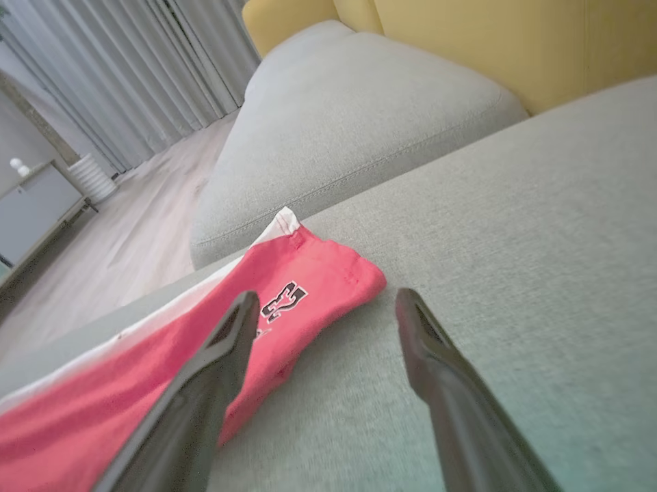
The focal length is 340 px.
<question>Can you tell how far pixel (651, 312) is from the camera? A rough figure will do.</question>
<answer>144 mm</answer>
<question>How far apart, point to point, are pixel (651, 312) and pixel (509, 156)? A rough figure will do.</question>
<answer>177 mm</answer>
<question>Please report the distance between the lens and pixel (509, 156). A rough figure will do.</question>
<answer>287 mm</answer>
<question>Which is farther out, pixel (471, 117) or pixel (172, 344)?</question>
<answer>pixel (471, 117)</answer>
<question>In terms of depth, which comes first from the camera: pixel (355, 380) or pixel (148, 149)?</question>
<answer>pixel (355, 380)</answer>
